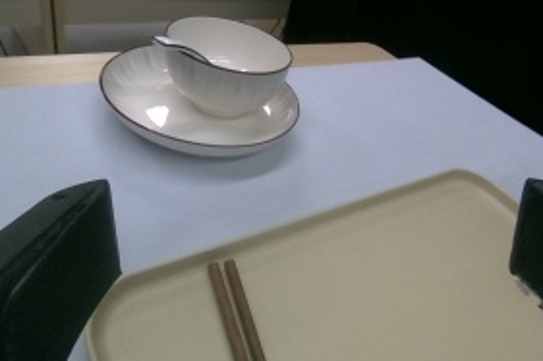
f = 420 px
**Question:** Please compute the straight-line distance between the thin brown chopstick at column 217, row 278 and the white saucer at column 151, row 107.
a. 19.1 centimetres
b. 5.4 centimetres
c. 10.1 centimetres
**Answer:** a.

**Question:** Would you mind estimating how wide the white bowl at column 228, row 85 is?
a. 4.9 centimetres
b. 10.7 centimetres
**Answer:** b.

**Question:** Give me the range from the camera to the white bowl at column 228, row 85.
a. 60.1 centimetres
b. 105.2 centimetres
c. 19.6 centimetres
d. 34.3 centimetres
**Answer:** d.

